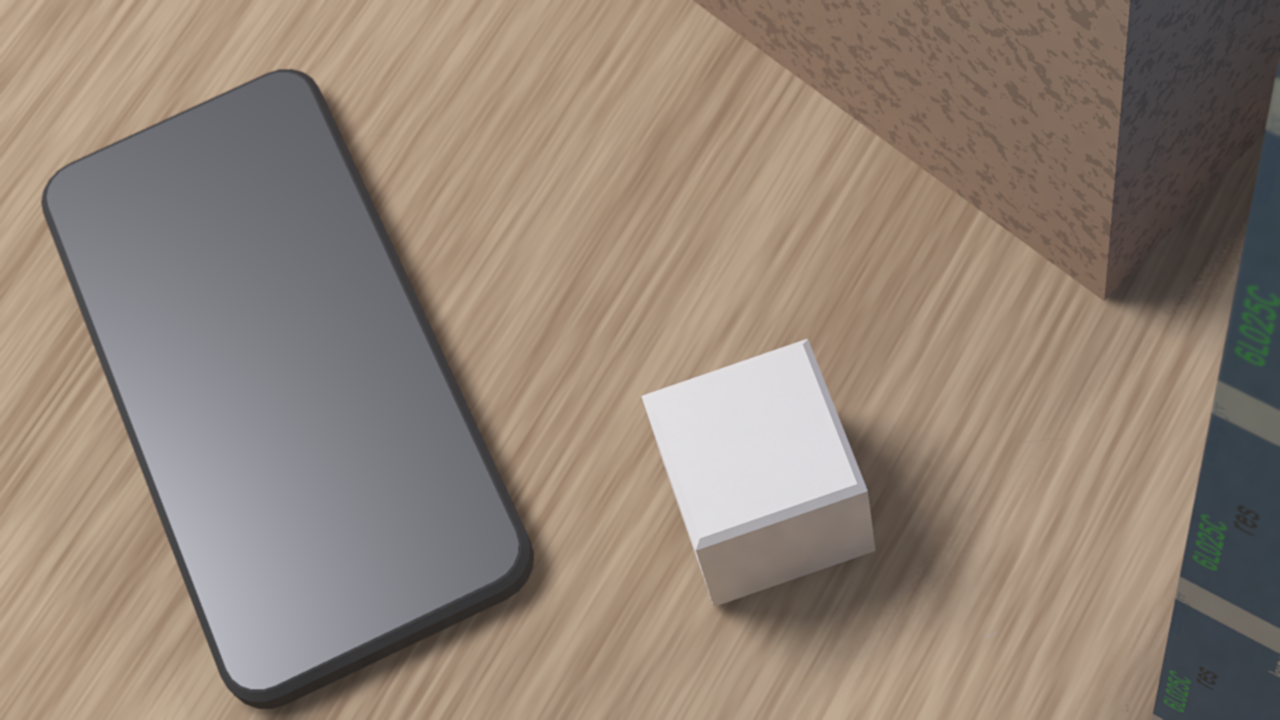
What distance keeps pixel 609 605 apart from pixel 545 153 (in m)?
0.109

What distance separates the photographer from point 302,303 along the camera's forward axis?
0.506 meters

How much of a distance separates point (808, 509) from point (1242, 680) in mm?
117

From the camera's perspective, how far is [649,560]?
18.83 inches

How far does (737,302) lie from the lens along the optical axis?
1.644 feet

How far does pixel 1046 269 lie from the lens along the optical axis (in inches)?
19.47

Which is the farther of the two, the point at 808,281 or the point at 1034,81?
the point at 808,281

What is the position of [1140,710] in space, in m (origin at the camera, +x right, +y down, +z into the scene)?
(0.096, 0.067, 0.451)

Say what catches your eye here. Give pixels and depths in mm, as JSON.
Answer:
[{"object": "phone", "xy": [282, 390], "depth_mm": 498}]

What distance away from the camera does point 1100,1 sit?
399 millimetres

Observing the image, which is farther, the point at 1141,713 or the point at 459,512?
the point at 459,512

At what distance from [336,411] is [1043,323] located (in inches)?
5.88

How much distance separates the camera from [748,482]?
1.461 feet

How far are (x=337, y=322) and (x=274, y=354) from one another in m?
0.015

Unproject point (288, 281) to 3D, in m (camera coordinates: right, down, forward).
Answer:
(-0.076, -0.017, 0.509)

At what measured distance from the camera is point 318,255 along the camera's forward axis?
0.511 meters

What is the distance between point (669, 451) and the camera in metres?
0.450

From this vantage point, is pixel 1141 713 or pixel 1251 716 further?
pixel 1141 713
